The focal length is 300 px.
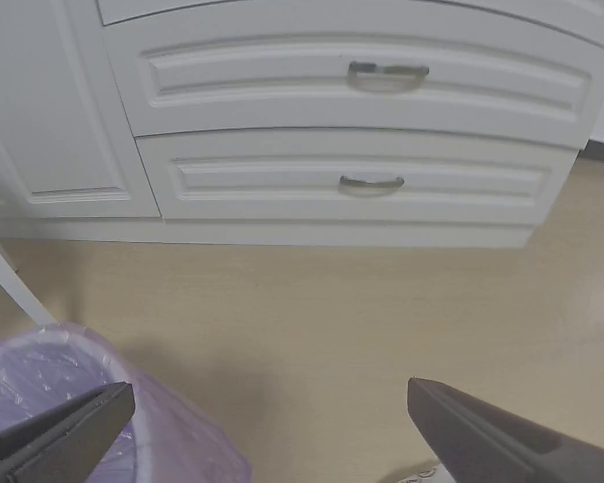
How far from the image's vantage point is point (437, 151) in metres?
0.462

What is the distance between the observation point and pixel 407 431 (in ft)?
1.214

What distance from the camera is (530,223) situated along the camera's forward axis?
562 mm

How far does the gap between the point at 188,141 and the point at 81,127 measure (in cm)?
20.6

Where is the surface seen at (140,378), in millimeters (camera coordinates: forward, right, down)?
(195, -120, 105)

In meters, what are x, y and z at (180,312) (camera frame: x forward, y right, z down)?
(0.506, -0.218, 0.131)

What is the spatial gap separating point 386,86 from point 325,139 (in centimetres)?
12.0

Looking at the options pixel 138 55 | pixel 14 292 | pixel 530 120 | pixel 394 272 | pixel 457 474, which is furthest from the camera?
pixel 394 272

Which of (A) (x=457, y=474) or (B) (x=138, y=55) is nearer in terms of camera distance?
(A) (x=457, y=474)

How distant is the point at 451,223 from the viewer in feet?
1.897

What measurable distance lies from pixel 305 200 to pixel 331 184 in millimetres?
57

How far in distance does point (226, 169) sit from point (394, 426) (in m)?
0.478

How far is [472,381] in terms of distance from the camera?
1.380ft

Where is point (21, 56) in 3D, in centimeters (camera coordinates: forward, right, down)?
(31.4, -45.9, -31.5)

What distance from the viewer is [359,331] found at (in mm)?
490

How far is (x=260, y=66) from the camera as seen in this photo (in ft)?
1.212

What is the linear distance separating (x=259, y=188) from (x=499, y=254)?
545mm

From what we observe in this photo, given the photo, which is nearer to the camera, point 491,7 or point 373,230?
point 491,7

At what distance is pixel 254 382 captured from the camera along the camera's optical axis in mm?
422

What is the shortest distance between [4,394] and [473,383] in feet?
1.948

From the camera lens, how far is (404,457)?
1.129 ft

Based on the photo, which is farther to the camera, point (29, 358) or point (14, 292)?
point (14, 292)

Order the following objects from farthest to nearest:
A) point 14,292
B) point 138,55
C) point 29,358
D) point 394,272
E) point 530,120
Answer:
point 394,272
point 530,120
point 138,55
point 14,292
point 29,358
